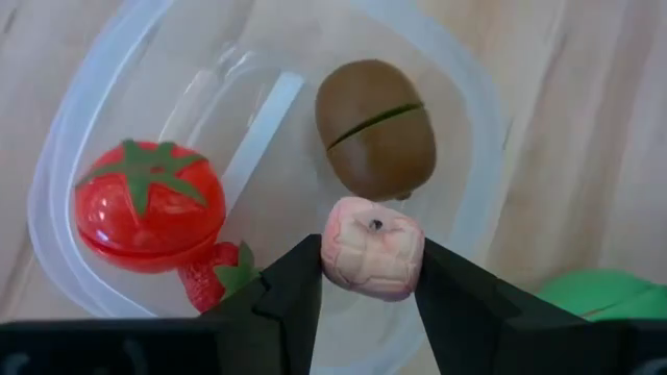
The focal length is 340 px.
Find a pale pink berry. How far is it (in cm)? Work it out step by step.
Position in the image: (372, 250)
Edges: (322, 234), (421, 264)
Size in pixels = √((421 - 322)² + (264 - 234)²) = 103 px
Physical size ≈ 2.8 cm
Depth = focal length · physical size / size in pixels = 340 · 2.8 / 103 = 9.2 cm
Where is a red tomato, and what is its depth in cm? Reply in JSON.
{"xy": [153, 204], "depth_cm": 13.7}
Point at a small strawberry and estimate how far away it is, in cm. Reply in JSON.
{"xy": [213, 279], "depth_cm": 15.7}
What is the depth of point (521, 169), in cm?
24.4
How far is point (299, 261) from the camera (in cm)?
8.3
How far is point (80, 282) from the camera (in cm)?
17.7
